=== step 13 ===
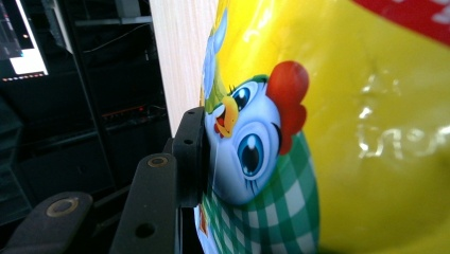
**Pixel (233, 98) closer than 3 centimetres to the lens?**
Nope.

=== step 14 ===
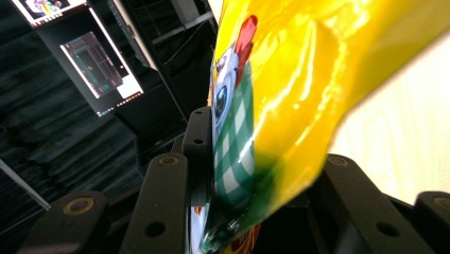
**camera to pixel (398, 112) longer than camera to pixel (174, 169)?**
Yep.

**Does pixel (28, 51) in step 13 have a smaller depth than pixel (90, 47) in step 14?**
Yep.

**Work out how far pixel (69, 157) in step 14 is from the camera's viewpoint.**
189.5 centimetres.

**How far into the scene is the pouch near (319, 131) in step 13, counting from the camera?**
5.4 centimetres.

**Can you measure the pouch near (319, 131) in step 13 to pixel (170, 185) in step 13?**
4.4 centimetres.

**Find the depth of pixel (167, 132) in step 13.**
172.9 centimetres.

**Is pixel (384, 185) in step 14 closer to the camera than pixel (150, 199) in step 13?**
Nope.

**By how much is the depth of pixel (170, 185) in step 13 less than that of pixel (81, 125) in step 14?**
179.4 centimetres.

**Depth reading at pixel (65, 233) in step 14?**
5.0 centimetres.

